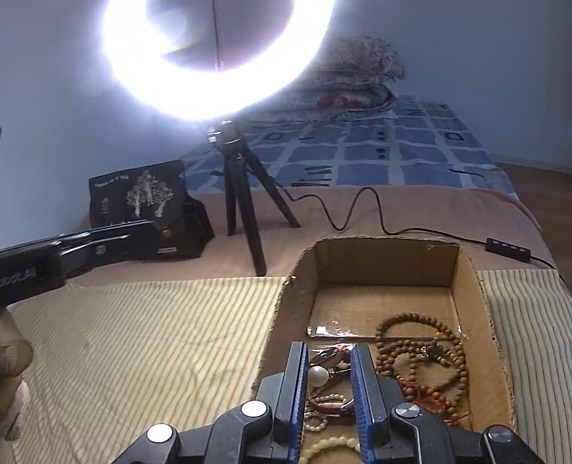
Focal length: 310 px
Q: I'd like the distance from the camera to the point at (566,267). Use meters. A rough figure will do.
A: Looking through the camera, the point at (566,267) is about 0.68 m away.
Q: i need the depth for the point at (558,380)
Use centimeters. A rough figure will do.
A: The estimated depth of the point at (558,380) from the camera is 18 cm.
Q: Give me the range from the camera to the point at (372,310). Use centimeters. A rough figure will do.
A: From the viewpoint of this photo, the point at (372,310) is 30 cm away.
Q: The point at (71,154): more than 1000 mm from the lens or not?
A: no
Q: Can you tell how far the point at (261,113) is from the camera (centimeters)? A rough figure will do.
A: The point at (261,113) sits 113 cm from the camera.
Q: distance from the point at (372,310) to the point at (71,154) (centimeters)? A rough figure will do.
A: Straight-line distance, the point at (372,310) to the point at (71,154): 78 cm.
